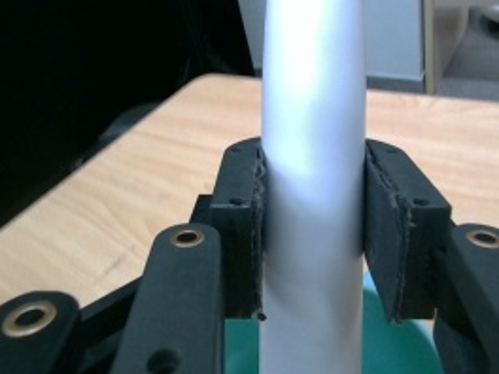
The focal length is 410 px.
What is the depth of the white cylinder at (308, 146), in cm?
9.0
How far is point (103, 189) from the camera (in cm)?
39.9
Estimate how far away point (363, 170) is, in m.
0.095
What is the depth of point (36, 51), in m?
0.871
